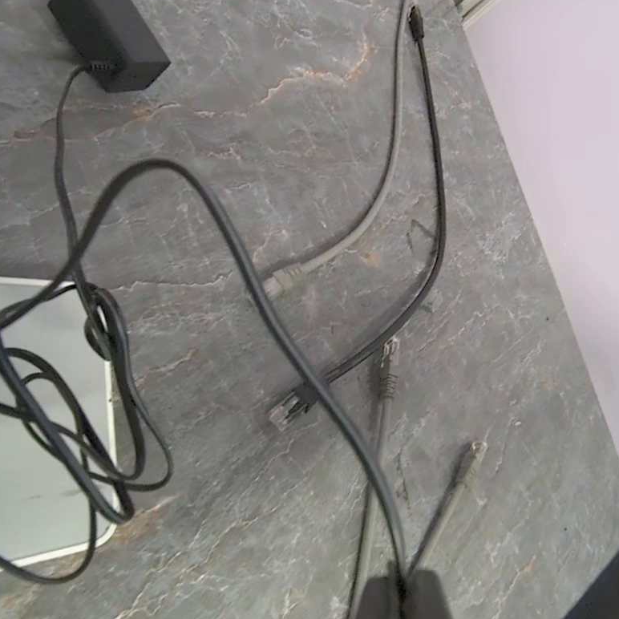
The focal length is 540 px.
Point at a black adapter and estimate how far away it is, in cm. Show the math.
Location: (104, 28)
Edge pixels: (77, 50), (138, 11)
Span in the image = sqrt((138 - 77)^2 + (50 - 11)^2) = 72 px
Actual span ≈ 4.0 cm
Depth = focal length * actual span / span in the image = 540 * 4.0 / 72 = 30.0 cm
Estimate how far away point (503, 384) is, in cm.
49.8
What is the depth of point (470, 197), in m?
0.560
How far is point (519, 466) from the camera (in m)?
0.476
